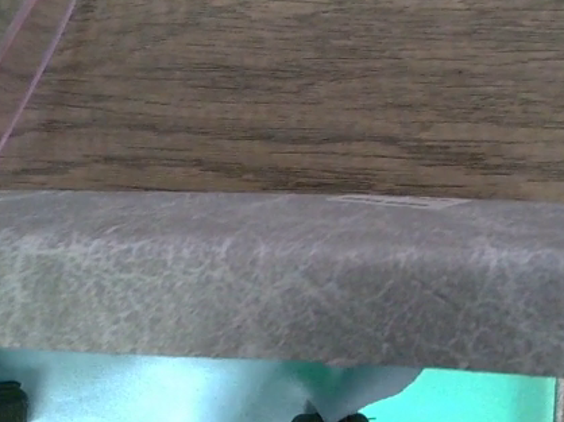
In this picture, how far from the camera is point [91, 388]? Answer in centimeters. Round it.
12
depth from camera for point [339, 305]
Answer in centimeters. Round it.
7
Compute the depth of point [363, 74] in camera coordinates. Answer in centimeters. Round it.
15
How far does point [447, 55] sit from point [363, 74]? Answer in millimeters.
23
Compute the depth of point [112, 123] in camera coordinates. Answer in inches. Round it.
7
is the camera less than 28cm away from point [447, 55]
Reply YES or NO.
YES.
